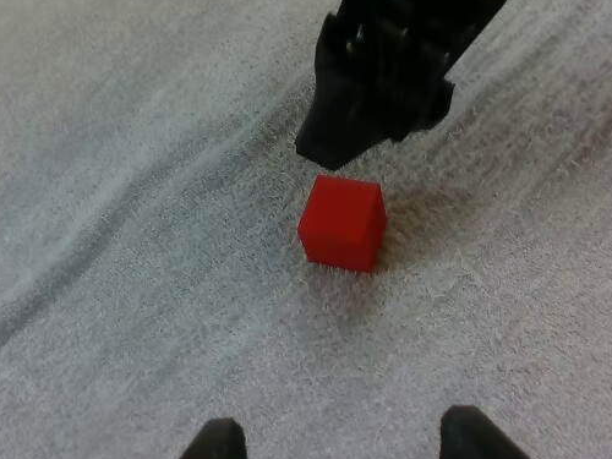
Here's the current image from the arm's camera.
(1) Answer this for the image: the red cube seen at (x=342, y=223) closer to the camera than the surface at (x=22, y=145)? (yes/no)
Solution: Yes.
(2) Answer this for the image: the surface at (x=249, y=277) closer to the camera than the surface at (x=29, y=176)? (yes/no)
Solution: Yes.
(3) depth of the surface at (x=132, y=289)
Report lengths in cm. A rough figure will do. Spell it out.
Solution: Forty-six centimetres.
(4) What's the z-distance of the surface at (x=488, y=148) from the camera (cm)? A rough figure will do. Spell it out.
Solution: Forty-seven centimetres.
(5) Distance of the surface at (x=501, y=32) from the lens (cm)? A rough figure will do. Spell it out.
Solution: Fifty-two centimetres.
